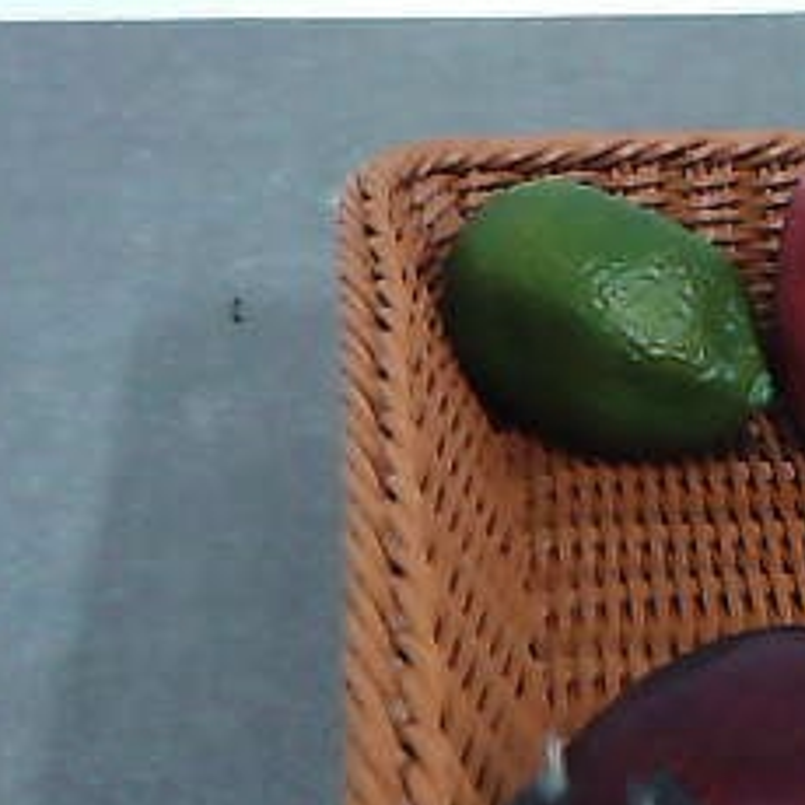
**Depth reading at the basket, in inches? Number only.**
13.2

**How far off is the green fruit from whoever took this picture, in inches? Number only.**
13.8

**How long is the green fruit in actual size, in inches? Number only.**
3.2

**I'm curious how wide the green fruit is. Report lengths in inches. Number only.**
2.3

